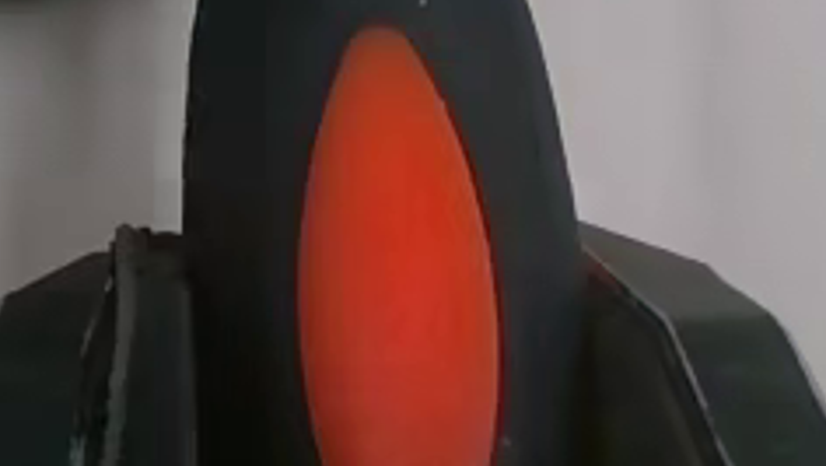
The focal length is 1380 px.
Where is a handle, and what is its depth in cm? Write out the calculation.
Position in the image: (386, 159)
Edge pixels: (188, 196), (565, 177)
Apparent span = sqrt((565 - 188)**2 + (196 - 177)**2) = 377 px
Real span ~ 2.2 cm
Depth = focal length * real span / apparent span = 1380 * 2.2 / 377 = 8.1 cm
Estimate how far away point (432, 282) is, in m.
0.076
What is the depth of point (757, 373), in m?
0.071
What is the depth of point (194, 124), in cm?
8.5
